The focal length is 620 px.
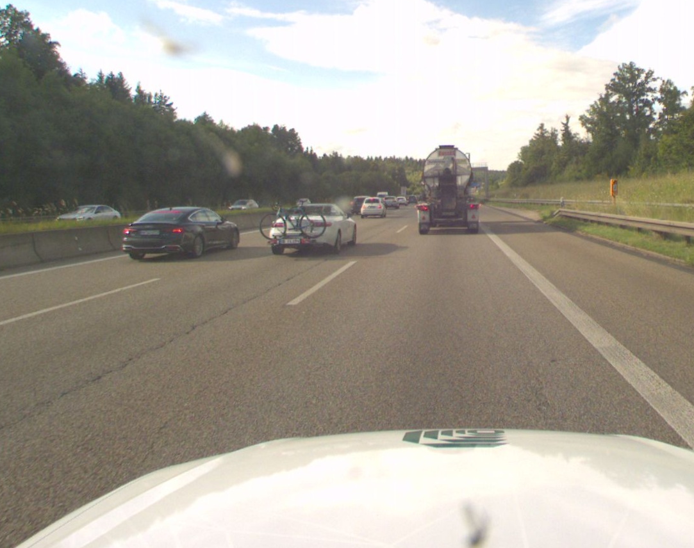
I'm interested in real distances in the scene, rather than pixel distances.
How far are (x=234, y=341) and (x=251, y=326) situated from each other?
2.52ft

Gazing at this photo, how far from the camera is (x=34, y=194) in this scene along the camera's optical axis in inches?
2096

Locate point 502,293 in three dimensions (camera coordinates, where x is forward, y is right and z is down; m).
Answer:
(9.51, 2.48, 0.30)

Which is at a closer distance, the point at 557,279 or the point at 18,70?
the point at 557,279

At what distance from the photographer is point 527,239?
797 inches

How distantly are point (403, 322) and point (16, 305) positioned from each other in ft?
20.5

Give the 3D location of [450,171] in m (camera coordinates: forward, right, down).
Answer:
(24.29, 4.27, -4.03)

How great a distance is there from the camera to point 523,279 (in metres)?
10.9

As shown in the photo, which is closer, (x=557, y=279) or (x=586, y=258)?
(x=557, y=279)

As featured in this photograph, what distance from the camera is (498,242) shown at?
1897cm

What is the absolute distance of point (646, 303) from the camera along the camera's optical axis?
26.2 feet

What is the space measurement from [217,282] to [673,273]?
8.43 metres

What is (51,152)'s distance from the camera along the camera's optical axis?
51.8 metres

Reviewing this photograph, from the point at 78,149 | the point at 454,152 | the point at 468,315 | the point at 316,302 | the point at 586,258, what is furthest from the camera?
the point at 78,149

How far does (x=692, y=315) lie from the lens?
715 cm

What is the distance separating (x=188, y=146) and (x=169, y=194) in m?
5.96

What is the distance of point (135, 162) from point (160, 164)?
365 centimetres

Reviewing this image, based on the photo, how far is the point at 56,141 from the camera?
174ft

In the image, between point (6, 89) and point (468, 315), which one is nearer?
point (468, 315)

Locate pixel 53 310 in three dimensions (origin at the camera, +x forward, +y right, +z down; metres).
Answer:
(9.71, -4.01, 0.44)

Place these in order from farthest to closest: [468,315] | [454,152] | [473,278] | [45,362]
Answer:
1. [454,152]
2. [473,278]
3. [468,315]
4. [45,362]

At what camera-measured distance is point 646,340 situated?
598 centimetres

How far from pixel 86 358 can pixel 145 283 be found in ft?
19.5
